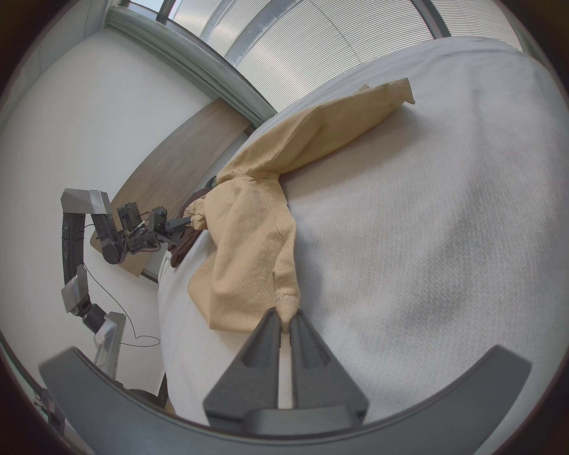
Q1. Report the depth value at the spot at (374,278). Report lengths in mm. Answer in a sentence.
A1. In this image, the depth of the spot at (374,278) is roughly 75 mm.

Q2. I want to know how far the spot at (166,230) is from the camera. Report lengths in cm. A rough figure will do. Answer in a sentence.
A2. The depth of the spot at (166,230) is 30 cm.

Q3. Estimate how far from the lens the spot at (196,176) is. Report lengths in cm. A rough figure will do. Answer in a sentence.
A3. The distance from the camera to the spot at (196,176) is 96 cm.

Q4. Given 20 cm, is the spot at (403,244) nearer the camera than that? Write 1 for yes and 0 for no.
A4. 1

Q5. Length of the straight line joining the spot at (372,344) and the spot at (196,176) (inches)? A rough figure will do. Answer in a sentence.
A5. In the real scene, the spot at (372,344) and the spot at (196,176) are separated by 47 in, point to point.

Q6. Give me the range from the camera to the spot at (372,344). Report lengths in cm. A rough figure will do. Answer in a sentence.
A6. The spot at (372,344) sits 6 cm from the camera.

